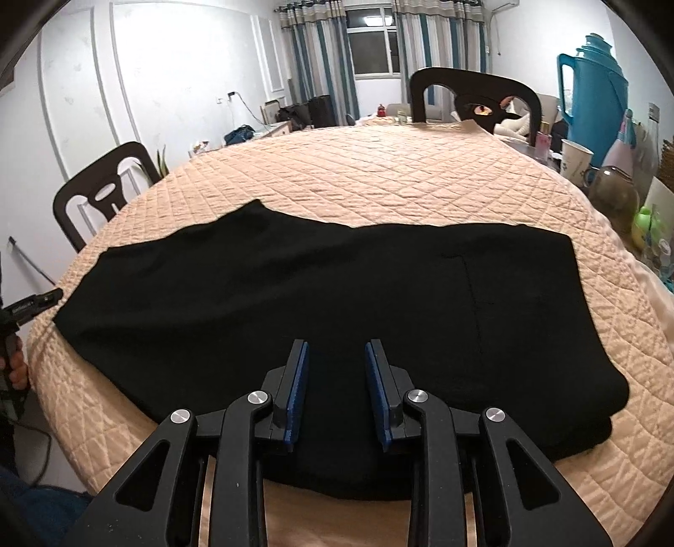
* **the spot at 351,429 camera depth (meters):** 0.10
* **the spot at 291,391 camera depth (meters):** 0.08
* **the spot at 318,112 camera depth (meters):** 3.21
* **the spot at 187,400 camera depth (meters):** 0.12
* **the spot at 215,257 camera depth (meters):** 0.21
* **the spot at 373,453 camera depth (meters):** 0.09
